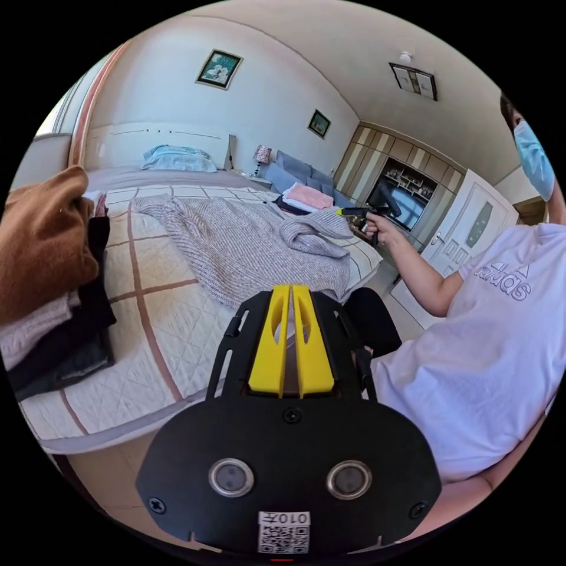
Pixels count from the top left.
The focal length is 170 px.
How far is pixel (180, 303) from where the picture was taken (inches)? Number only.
10.1

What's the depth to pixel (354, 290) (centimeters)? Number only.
72.7

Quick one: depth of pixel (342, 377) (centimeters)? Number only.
6.3

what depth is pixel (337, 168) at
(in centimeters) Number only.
366.8

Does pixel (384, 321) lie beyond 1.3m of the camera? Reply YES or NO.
NO.

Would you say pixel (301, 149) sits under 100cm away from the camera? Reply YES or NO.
NO.

